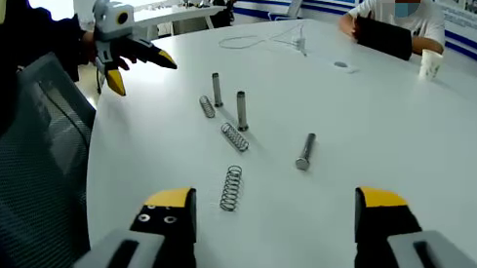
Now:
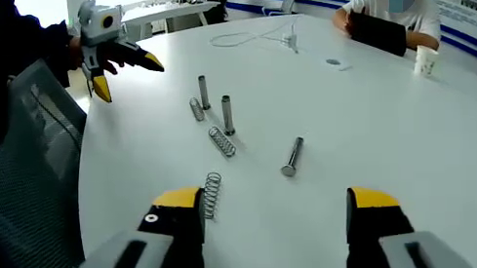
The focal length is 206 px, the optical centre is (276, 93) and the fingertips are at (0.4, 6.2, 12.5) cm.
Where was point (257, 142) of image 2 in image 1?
[269, 138]
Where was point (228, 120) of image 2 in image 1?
[242, 116]
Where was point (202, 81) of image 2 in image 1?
[216, 78]
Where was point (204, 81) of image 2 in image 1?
[218, 78]
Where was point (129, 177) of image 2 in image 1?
[138, 172]
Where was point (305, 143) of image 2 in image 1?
[317, 139]
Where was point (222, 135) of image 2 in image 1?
[235, 131]
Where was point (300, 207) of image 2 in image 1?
[313, 200]
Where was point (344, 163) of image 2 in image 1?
[353, 159]
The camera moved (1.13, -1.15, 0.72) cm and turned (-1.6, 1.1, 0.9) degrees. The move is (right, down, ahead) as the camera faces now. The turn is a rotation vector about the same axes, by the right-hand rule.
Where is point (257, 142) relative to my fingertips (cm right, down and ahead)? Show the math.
Match in image 1: (269, 138)
Lens distortion: small
Corrected for the turn = (269, 138) rotated by (1.6, -1.1, -0.9) degrees = (266, 132)
Shift in y = 132 - 142 = -10 px
Pixels from centre = 132 - 93 = 39 px
Depth = (focal length · move down - pixels from centre · move ahead) / shift = (206 · (-1.15) - 39 · 0.72) / (-10) = (-236.9 - 28.08) / (-10) = -264.98 / (-10) = 26.5 cm
Right of the camera ≈ -2.6 cm
Down from the camera ≈ 6.5 cm
Offset = (right, down, depth) - fingertips = (-2.6, 6.5, 26.5) - (0.4, 6.2, 12.5) = (-3.0, 0.3, 14.0) cm
Between the fingers? no
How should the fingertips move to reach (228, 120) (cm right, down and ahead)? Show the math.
Match in image 1: (242, 116)
Lens distortion: small
Corrected for the turn = (242, 116) rotated by (1.6, -1.1, -0.9) degrees = (238, 111)
Shift in x = 238 - 228 = 10 px
Pixels from centre = 238 - 276 = -38 px
Depth = (focal length · move right - pixels from centre · move ahead) / shift = (206 · 1.13 - (-38) · 0.72) / 10 = (232.78 - (-27.36)) / 10 = 260.14 / 10 = 26.0 cm
Right of the camera ≈ -6.2 cm
Down from the camera ≈ 3.5 cm
Offset = (right, down, depth) - fingertips = (-6.2, 3.5, 26.0) - (0.4, 6.2, 12.5) = (-6.6, -2.7, 13.5) cm
Between the fingers? no
